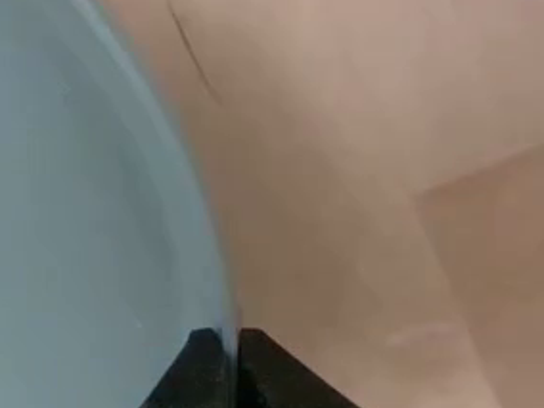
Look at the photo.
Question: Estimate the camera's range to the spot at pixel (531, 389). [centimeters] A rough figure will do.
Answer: Roughly 13cm.

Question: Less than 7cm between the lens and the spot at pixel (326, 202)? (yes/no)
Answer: No.

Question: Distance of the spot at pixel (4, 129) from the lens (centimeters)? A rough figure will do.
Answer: Roughly 13cm.

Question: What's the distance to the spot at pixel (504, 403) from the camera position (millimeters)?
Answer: Roughly 132mm.

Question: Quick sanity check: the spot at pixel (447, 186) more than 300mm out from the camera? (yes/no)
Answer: No.

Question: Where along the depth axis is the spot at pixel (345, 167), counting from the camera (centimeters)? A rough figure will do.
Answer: Roughly 14cm.

